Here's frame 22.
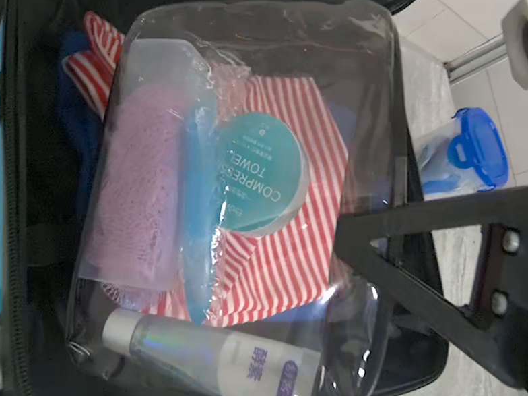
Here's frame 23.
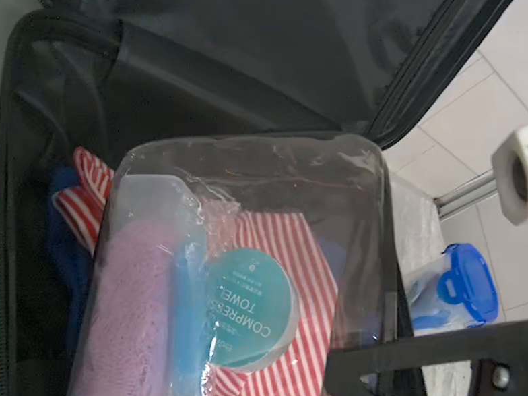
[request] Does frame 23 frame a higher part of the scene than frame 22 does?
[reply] yes
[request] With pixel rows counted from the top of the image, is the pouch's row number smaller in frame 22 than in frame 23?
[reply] yes
